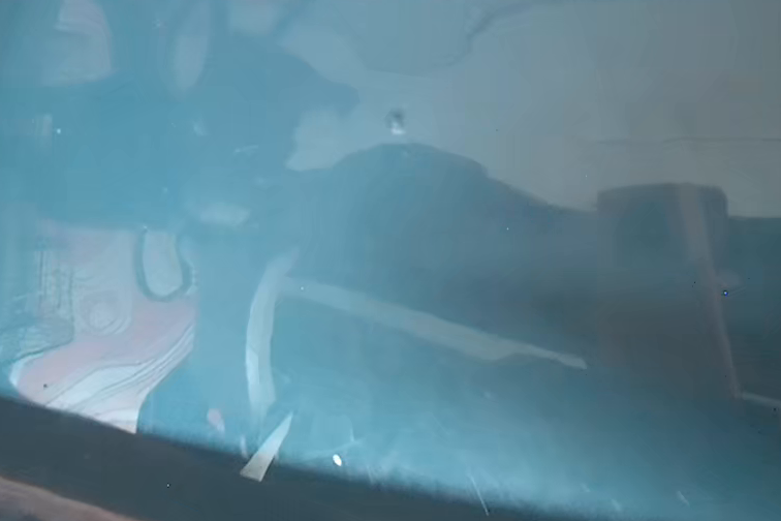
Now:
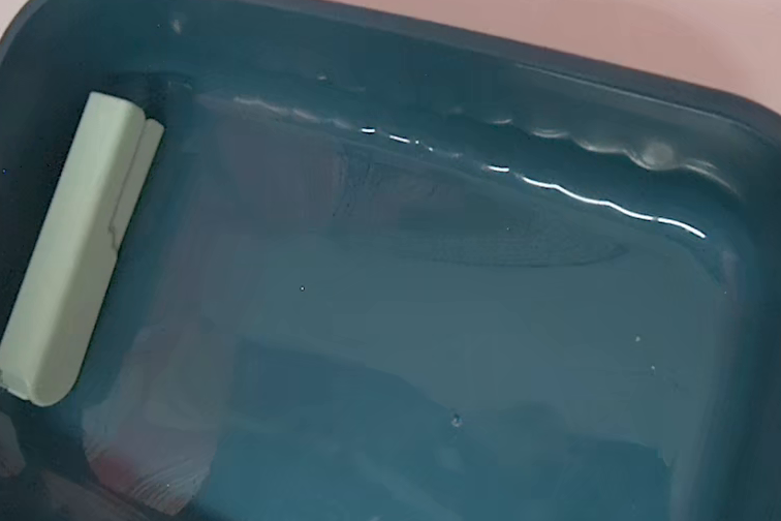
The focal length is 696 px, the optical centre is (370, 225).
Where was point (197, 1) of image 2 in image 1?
out of view
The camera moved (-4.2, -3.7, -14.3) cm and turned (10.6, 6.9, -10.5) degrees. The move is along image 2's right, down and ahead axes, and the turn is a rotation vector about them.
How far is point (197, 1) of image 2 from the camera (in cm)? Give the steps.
In image 1: out of view, so can't triangulate
Estimated depth ≈ 30.4 cm
